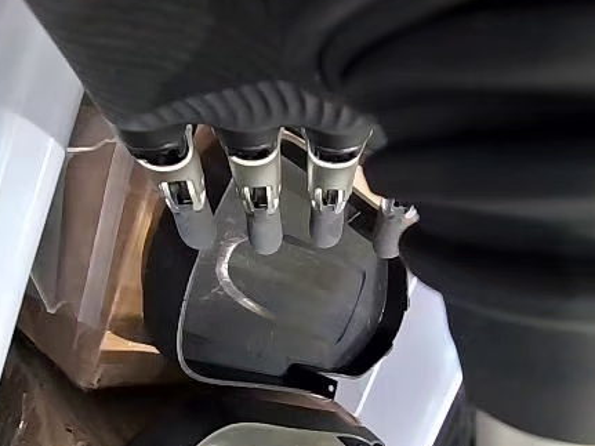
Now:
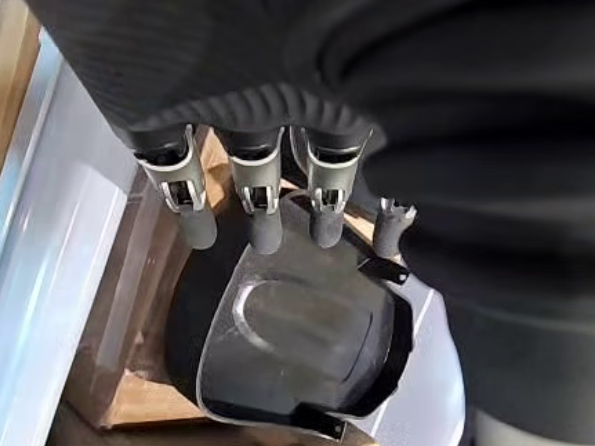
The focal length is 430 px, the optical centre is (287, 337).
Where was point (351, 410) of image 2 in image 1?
[345, 370]
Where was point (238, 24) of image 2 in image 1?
on the gripper
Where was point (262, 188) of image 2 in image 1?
on the gripper
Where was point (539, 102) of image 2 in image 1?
on the gripper
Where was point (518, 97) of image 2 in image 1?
on the gripper
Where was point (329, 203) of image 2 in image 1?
on the gripper
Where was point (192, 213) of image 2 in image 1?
on the gripper
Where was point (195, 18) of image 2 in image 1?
on the gripper
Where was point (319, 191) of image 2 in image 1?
on the gripper
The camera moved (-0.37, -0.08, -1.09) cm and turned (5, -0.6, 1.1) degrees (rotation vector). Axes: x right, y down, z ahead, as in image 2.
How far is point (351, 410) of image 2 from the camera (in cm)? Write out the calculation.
Match in image 1: (345, 370)
Lens distortion: small
With the camera's turn undone = (345, 370) rotated by (-5, 0.6, -1.1) degrees = (351, 407)
Parallax in y = 407 - 410 = -3 px, too small to triangulate
Depth: about 38.5 cm
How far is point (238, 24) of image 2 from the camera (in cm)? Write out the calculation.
Match in image 1: it moves with the camera, so can't triangulate
Depth: about 5.8 cm
